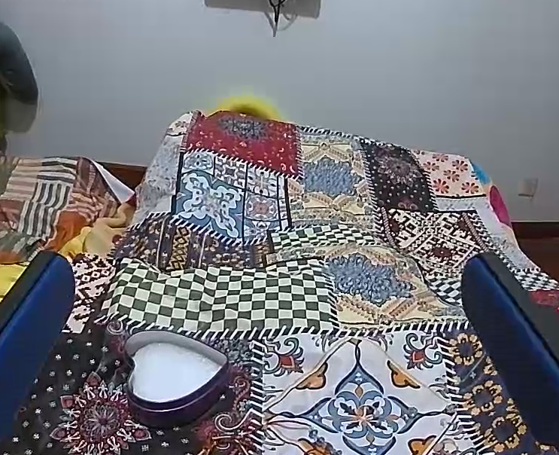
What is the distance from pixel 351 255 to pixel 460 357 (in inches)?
9.38

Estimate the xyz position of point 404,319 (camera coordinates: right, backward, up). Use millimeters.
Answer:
(142, -515, -110)

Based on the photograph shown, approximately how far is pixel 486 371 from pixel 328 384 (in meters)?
0.170

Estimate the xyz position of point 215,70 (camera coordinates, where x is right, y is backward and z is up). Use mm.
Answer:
(-236, -1618, 571)

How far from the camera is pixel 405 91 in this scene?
165.5cm

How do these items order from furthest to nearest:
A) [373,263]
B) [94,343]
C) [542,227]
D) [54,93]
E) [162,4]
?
[542,227], [54,93], [162,4], [373,263], [94,343]

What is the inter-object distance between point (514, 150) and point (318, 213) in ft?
4.375

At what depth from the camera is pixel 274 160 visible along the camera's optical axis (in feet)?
3.129

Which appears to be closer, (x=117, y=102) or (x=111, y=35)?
(x=111, y=35)

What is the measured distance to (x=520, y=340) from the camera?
0.283ft

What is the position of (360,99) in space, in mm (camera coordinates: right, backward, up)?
(308, -1670, 474)

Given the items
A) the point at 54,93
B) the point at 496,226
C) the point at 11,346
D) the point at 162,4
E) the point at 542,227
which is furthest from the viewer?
the point at 542,227

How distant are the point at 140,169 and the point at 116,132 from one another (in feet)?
2.275

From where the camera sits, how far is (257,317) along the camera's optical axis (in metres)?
0.500

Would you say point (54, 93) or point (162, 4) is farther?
point (54, 93)

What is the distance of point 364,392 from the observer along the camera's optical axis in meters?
0.436

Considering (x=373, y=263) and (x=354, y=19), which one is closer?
(x=373, y=263)

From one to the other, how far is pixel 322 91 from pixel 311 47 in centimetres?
16.9

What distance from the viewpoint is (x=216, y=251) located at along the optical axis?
0.740m

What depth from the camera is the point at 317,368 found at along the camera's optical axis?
0.453m

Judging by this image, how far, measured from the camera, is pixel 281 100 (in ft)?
5.494

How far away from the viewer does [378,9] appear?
150.7 centimetres

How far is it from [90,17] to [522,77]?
1.732 m
